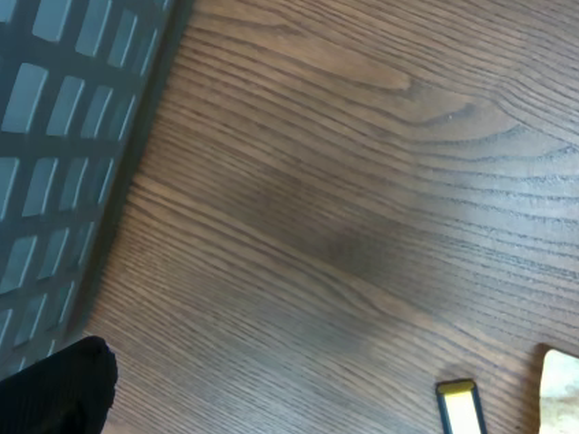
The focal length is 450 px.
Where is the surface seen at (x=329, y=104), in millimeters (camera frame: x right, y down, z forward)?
(25, -68, 269)

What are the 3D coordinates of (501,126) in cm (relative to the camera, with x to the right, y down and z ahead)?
(12.4, -5.3, 24.5)

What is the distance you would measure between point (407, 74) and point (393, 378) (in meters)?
0.19

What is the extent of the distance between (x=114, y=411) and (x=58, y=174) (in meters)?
0.18

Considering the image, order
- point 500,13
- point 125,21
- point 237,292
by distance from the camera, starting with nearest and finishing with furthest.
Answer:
point 125,21, point 500,13, point 237,292

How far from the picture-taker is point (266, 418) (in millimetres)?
293

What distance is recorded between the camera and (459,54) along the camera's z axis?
248 mm

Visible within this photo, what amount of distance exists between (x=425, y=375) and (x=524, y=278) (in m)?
0.09

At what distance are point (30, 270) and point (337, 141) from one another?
6.71 inches

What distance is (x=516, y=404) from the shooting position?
25.4 centimetres

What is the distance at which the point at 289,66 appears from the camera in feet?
0.90

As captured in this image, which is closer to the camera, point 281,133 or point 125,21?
point 125,21

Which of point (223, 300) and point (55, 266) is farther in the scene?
point (223, 300)

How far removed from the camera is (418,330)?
266mm

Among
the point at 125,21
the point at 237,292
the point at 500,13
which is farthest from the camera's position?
the point at 237,292

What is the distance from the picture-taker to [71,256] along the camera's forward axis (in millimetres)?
258

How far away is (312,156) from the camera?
0.898ft

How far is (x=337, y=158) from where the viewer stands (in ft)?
0.89

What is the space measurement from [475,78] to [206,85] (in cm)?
16.6

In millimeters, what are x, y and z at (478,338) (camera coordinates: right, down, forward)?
(114, 74, 257)

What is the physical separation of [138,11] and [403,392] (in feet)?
0.85

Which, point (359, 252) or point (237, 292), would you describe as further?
point (237, 292)

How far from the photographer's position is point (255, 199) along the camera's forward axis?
284 mm
